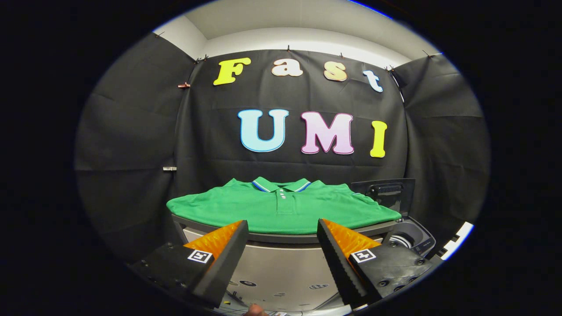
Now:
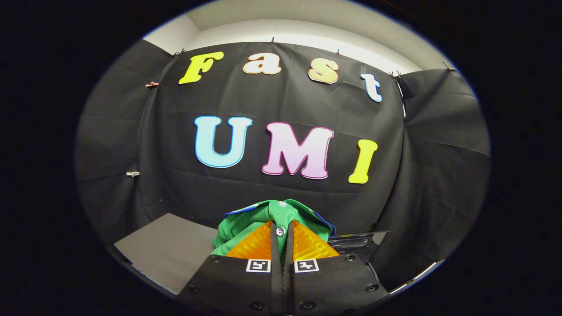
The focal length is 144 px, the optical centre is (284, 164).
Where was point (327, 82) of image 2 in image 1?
[339, 80]
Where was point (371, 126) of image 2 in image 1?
[379, 111]
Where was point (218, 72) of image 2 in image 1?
[250, 74]
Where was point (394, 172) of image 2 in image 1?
[404, 147]
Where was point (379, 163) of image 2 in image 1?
[391, 139]
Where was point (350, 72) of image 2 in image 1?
[354, 71]
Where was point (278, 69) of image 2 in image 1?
[301, 72]
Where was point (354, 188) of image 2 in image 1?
[376, 161]
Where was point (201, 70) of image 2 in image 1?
[233, 73]
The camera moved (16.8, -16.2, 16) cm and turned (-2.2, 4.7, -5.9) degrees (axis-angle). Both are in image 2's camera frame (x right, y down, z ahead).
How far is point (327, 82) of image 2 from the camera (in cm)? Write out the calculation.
Same point in image 1: (339, 80)
Lens distortion: too large to triangulate
Depth: about 71.1 cm
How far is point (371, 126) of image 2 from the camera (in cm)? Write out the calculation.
Same point in image 1: (379, 111)
Lens distortion: too large to triangulate
Depth: about 76.0 cm
